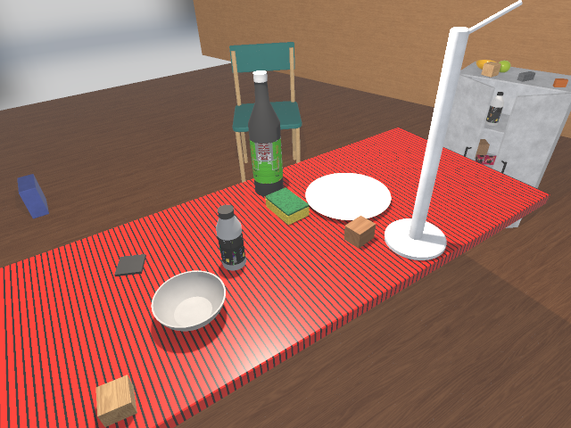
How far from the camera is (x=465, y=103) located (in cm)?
198.7

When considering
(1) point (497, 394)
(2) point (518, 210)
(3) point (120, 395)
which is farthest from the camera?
(1) point (497, 394)

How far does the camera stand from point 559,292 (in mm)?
1781

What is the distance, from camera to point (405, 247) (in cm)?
77.3

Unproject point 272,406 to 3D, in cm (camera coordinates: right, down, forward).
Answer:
(-4.9, 72.2, 141.1)

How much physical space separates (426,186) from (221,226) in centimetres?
39.2

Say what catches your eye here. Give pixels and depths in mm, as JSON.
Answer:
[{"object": "bottle", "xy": [230, 239], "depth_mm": 711}, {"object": "sponge", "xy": [287, 206], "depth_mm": 873}, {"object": "plate", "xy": [348, 196], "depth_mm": 946}]

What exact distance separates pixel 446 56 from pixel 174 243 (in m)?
0.636

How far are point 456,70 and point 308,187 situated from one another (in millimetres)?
463

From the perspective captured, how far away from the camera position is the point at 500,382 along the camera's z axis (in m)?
1.448

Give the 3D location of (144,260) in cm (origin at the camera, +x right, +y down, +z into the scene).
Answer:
(-29.6, 9.8, 78.6)

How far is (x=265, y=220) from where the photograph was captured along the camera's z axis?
0.887 m

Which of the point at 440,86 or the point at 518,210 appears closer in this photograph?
the point at 440,86

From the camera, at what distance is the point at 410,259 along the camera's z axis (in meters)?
0.760

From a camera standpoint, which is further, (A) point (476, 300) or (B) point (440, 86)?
(A) point (476, 300)

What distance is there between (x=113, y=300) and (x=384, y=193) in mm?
648

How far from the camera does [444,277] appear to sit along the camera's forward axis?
188.7cm

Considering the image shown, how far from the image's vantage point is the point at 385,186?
956mm
